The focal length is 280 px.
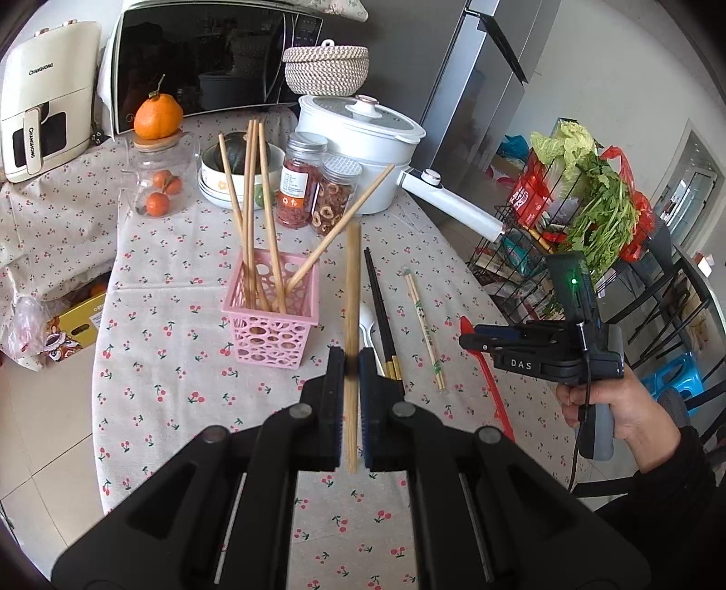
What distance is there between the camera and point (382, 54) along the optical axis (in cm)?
54.8

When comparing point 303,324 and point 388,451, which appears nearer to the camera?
point 388,451

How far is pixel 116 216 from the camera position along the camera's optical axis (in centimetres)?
42.4

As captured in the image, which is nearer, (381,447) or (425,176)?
(381,447)

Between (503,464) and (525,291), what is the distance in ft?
1.89

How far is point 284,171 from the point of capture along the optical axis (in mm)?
371

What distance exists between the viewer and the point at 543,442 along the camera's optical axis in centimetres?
27.0

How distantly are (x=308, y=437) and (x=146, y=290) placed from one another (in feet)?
1.07

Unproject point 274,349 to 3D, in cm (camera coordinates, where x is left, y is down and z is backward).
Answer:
(7.2, 6.1, -25.3)

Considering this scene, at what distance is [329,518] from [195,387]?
0.18 m

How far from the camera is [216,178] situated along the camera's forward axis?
368mm

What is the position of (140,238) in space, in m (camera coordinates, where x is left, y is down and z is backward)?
(0.316, -0.070, -0.329)

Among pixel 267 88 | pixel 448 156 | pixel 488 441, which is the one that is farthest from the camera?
pixel 448 156

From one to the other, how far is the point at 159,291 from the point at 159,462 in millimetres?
204

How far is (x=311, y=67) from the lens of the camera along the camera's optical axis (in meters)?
0.38

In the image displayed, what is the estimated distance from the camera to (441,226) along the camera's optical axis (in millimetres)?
1192

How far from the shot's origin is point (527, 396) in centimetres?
32.1

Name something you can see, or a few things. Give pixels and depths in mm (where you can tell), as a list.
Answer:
- pink basket (270, 317): 207 mm
- bowl (221, 182)
